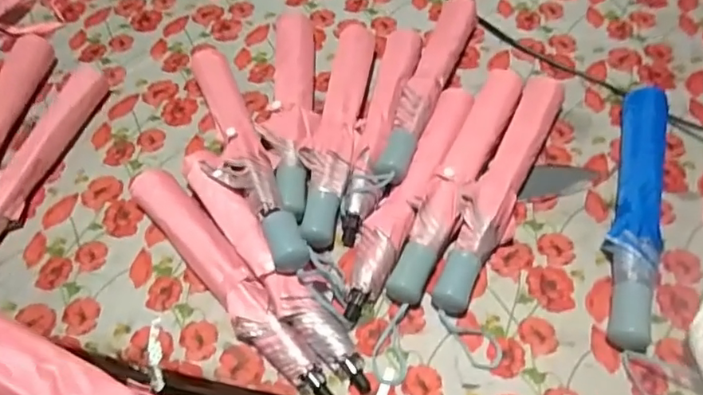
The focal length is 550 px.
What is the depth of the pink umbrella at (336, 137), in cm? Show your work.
Edges: (357, 24), (306, 242)
True size ≈ 28.6 cm
Size in pixels = √((357 − 306)² + (242 − 24)²) = 224 px
Depth = focal length × true size ÷ size in pixels = 550 × 28.6 ÷ 224 = 70.2 cm
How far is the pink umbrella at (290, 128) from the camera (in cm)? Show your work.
Edges: (309, 22), (283, 207)
True size ≈ 24.5 cm
Size in pixels = √((309 − 283)² + (207 − 22)²) = 187 px
Depth = focal length × true size ÷ size in pixels = 550 × 24.5 ÷ 187 = 72.1 cm
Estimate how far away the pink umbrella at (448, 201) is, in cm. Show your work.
Edges: (511, 69), (396, 301)
True size ≈ 30.4 cm
Size in pixels = √((511 − 396)² + (301 − 69)²) = 259 px
Depth = focal length × true size ÷ size in pixels = 550 × 30.4 ÷ 259 = 64.6 cm
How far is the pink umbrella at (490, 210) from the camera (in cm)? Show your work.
Edges: (545, 77), (442, 311)
True size ≈ 29.7 cm
Size in pixels = √((545 − 442)² + (311 − 77)²) = 256 px
Depth = focal length × true size ÷ size in pixels = 550 × 29.7 ÷ 256 = 63.8 cm
